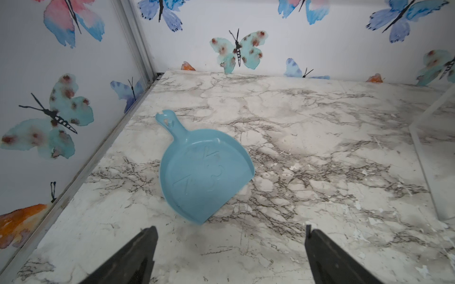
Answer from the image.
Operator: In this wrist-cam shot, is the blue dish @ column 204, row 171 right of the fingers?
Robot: No
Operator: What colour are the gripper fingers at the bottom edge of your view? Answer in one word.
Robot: Black
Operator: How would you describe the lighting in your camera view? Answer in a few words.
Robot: Rather dim and soft
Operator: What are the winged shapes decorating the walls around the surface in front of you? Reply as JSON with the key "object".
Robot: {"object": "butterflies"}
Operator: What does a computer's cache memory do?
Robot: It keeps frequently used data close to the processor so it can be accessed faster.
